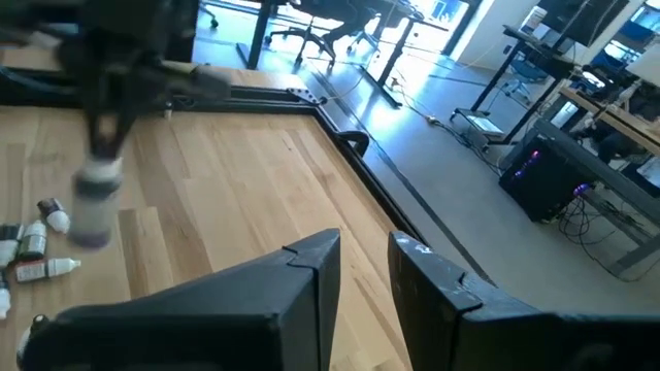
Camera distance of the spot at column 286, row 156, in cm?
61.8 cm.
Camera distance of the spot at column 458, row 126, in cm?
326.5 cm.
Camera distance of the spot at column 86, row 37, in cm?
24.9 cm.
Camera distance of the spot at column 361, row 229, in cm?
55.1 cm.
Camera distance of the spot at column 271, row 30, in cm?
309.5 cm.
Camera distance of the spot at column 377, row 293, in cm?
46.8 cm.
